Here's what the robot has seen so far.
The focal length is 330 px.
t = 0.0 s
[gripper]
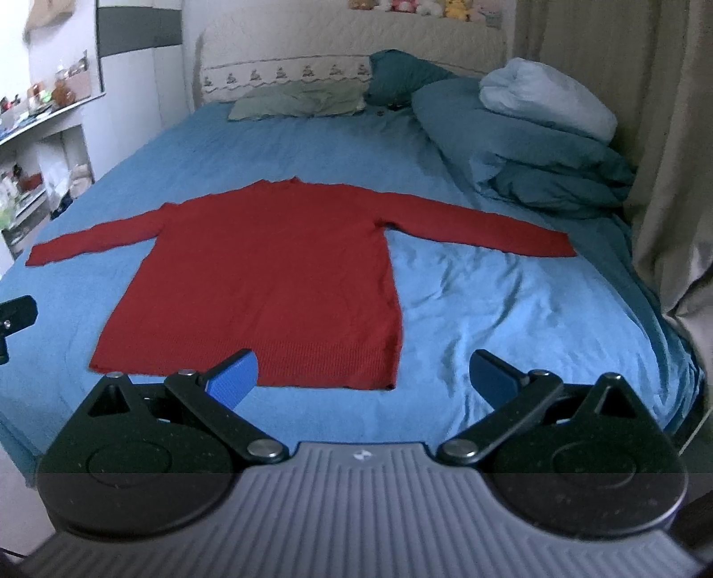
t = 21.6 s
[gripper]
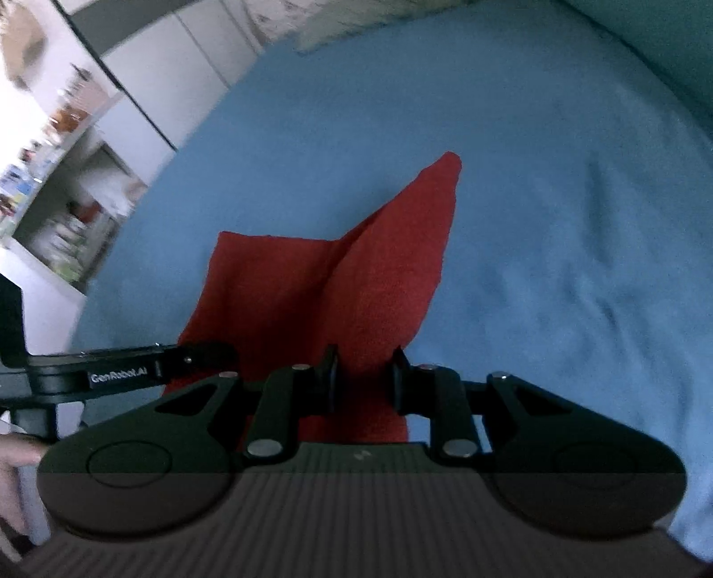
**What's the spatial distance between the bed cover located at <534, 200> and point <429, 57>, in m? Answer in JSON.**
{"answer_m": 0.49}

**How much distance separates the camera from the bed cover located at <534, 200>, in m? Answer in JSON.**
{"answer_m": 0.28}

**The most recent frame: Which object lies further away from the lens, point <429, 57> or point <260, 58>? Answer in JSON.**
{"answer": "point <260, 58>"}

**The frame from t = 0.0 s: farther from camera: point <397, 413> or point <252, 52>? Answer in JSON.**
{"answer": "point <252, 52>"}

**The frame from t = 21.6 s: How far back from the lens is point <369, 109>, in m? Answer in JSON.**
{"answer_m": 0.51}

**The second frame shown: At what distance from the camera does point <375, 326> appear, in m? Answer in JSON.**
{"answer_m": 0.14}

